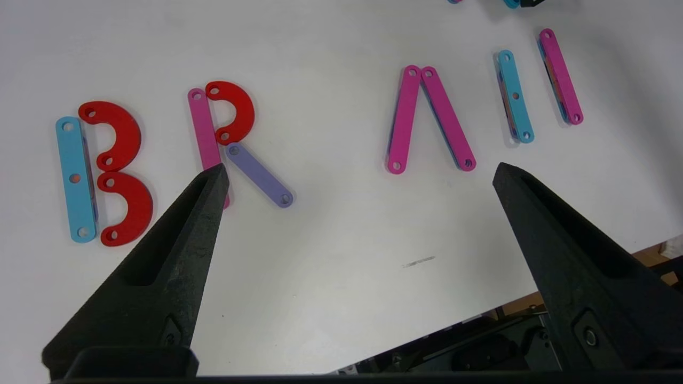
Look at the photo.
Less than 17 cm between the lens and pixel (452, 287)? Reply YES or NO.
NO
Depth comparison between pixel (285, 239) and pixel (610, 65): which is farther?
Pixel (610, 65), I'd say.
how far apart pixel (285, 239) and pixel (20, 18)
Around 34.7 cm.
